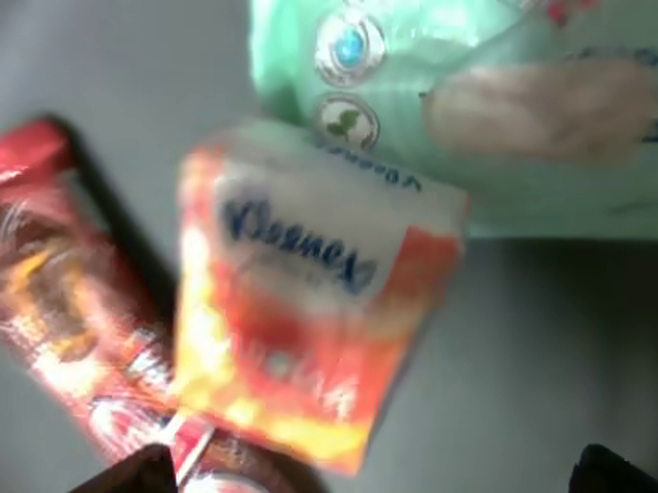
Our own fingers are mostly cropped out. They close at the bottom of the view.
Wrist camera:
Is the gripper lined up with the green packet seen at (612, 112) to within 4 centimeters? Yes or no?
no
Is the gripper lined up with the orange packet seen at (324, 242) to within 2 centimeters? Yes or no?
no
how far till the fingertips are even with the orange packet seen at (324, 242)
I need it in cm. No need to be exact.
Still 2 centimeters.
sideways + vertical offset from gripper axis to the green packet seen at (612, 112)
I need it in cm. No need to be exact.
The gripper should go 5 centimeters right and 6 centimeters up.
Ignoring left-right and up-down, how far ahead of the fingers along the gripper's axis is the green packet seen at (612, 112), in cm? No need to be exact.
Around 3 centimeters to go.
